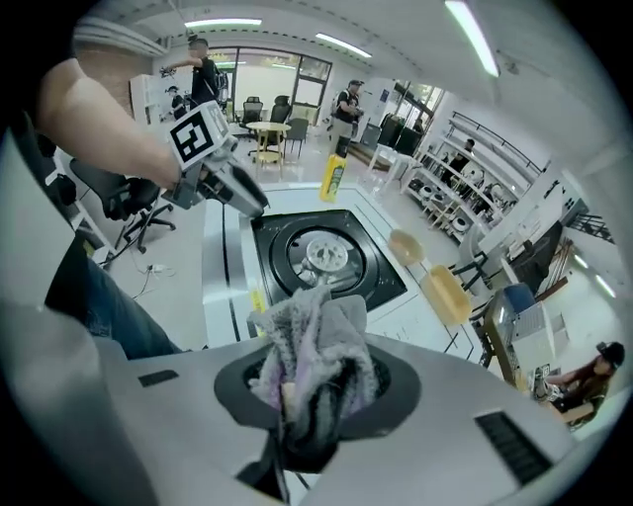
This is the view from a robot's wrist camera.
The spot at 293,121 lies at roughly 208cm from the camera.
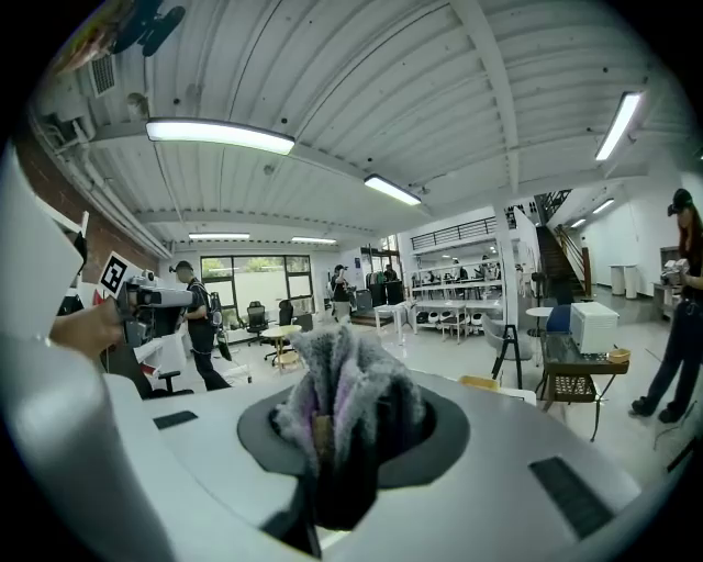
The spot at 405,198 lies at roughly 245cm from the camera.
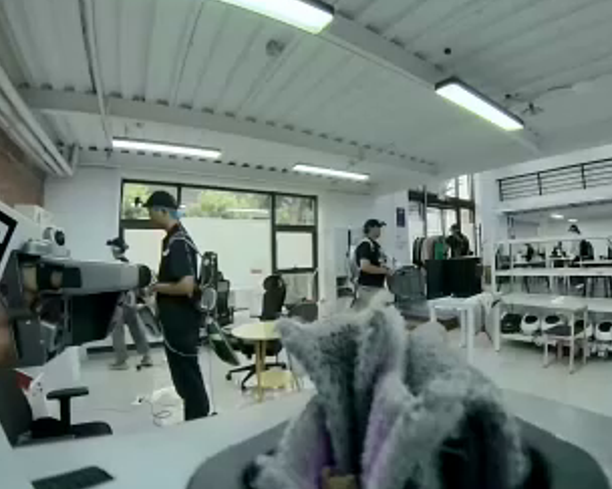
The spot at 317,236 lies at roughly 637cm from the camera.
